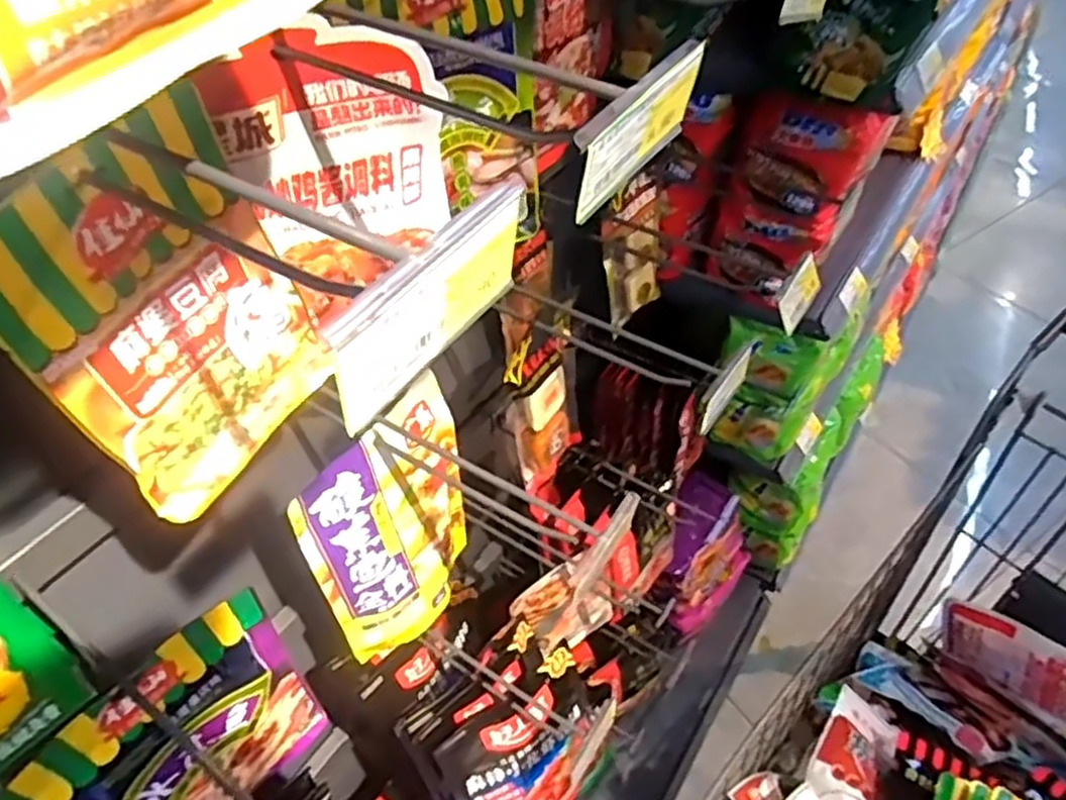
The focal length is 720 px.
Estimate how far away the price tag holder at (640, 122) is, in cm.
29.3
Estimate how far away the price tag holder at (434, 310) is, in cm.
21.8
